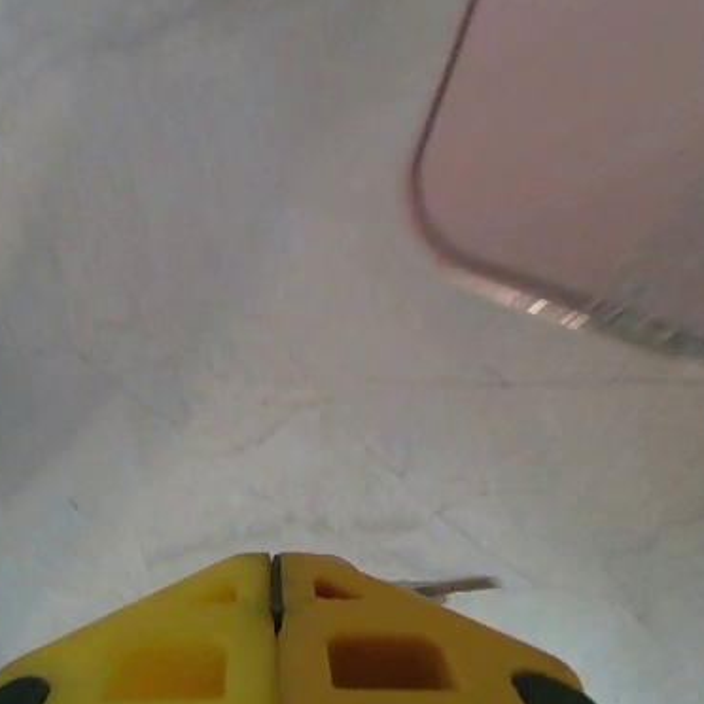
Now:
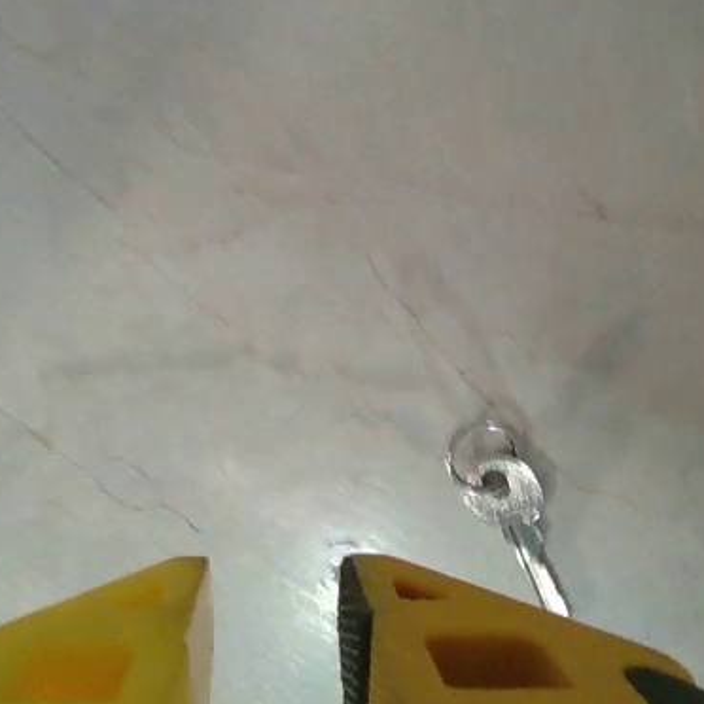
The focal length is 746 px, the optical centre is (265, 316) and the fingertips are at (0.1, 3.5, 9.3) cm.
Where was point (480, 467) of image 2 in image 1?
[464, 578]
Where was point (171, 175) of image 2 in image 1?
[217, 399]
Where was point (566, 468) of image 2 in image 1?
[526, 573]
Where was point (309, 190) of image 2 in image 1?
[312, 396]
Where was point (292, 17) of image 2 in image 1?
[282, 282]
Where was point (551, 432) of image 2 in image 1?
[510, 547]
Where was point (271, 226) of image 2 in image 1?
[291, 425]
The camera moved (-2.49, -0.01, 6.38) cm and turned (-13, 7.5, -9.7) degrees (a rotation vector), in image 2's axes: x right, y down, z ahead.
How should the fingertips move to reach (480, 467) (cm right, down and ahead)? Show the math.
In image 1: (464, 578)
Lens distortion: small
Corrected for the turn = (464, 578) rotated by (13, -7.5, 9.7) degrees = (325, 415)
Disparity in x = 325 - 480 = -155 px
Pixels from centre = 325 - 265 = 60 px
Depth = (focal length * move right - pixels from centre * move ahead) / disparity = (746 * (-2.49) - 60 * 6.38) / (-155) = (-1857.54 - 382.8) / (-155) = -2240.34 / (-155) = 14.5 cm
Right of the camera = (x - centre x) * depth / focal length = (480 - 265) * 14.5 / 746 = 4.2 cm
Down from the camera = (y - centre y) * depth / focal length = (467 - 316) * 14.5 / 746 = 2.9 cm
Offset = (right, down, depth) - fingertips = (4.2, 2.9, 14.5) - (0.1, 3.5, 9.3) = (4.1, -0.6, 5.2) cm
Between the fingers? no
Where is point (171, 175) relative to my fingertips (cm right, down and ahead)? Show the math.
In image 1: (217, 399)
Lens distortion: small
Corrected for the turn = (217, 399) rotated by (13, -7.5, 9.7) degrees = (118, 212)
Disparity in x = 118 - 171 = -53 px
Pixels from centre = 118 - 265 = -147 px
Depth = (focal length * move right - pixels from centre * move ahead) / disparity = (746 * (-2.49) - (-147) * 6.38) / (-53) = (-1857.54 - (-937.86)) / (-53) = -919.68 / (-53) = 17.4 cm
Right of the camera = (x - centre x) * depth / focal length = (171 - 265) * 17.4 / 746 = -2.2 cm
Down from the camera = (y - centre y) * depth / focal length = (175 - 316) * 17.4 / 746 = -3.3 cm
Offset = (right, down, depth) - fingertips = (-2.2, -3.3, 17.4) - (0.1, 3.5, 9.3) = (-2.3, -6.8, 8.1) cm
Between the fingers? no
